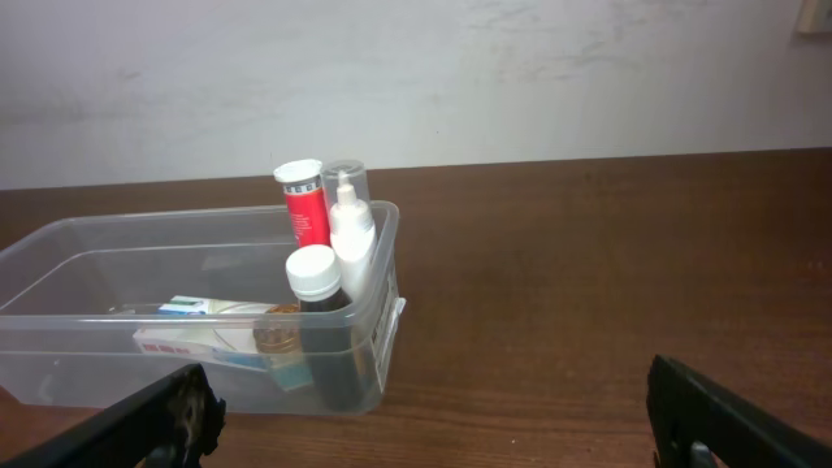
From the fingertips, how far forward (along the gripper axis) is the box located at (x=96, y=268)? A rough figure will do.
28 centimeters or so.

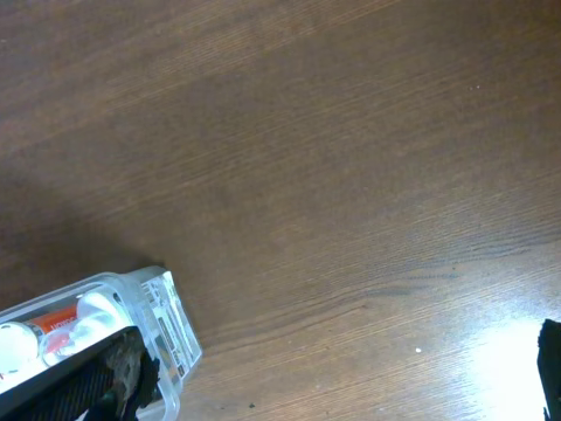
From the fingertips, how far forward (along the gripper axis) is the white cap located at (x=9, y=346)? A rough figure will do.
12 centimeters or so.

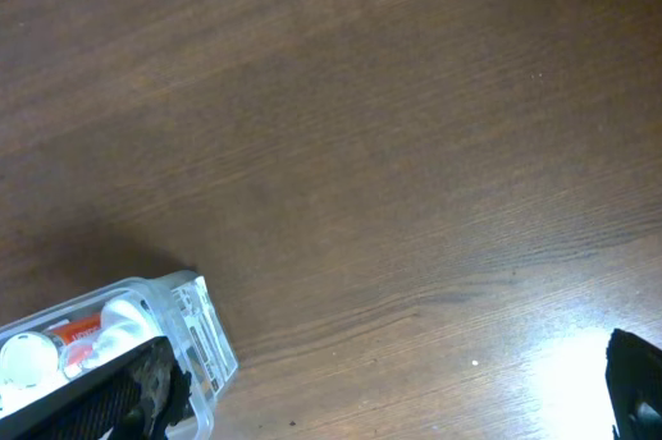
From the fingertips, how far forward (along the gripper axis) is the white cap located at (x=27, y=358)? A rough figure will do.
12 centimeters or so.

